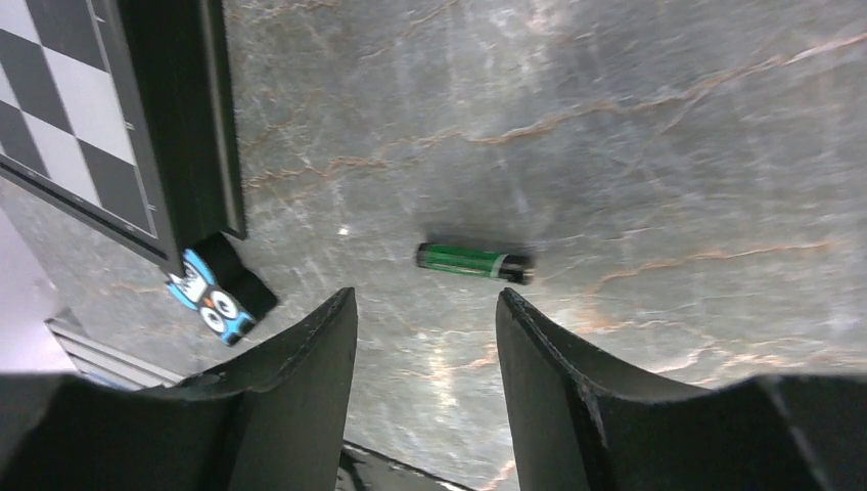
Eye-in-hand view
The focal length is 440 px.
range to the battery at pixel (444, 258) from gripper tips (metres): 0.018
lateral correction for the checkered board at pixel (71, 140): left
fingers to the checkered board at pixel (71, 140) forward along the approach axis (metres): 0.068
